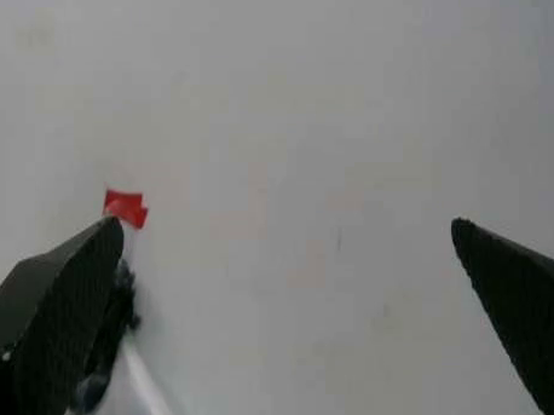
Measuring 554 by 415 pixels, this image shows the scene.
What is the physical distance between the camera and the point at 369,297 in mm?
435

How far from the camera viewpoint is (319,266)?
0.445m

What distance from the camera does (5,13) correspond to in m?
0.549

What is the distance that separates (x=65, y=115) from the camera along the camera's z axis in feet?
1.662

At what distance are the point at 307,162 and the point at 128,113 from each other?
237 millimetres

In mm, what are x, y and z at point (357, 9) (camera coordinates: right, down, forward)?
(101, -188, 512)

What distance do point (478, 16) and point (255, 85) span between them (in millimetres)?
277

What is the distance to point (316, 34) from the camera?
507 mm

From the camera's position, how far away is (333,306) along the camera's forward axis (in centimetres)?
43.5

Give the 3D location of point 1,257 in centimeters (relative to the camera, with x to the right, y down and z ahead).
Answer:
(-35.1, 4.7, 46.9)

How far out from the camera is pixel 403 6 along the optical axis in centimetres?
50.8

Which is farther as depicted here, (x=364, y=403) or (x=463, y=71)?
(x=463, y=71)

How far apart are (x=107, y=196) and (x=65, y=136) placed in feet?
0.304

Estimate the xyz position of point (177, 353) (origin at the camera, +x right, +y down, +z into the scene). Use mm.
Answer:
(-113, 124, 432)

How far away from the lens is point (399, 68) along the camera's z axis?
0.491 metres

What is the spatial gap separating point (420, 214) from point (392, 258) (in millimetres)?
49

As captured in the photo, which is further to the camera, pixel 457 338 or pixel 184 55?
pixel 184 55

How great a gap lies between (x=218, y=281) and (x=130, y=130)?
0.628 ft

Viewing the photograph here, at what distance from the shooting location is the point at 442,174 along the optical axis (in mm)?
461

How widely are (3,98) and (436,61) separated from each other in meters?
0.574
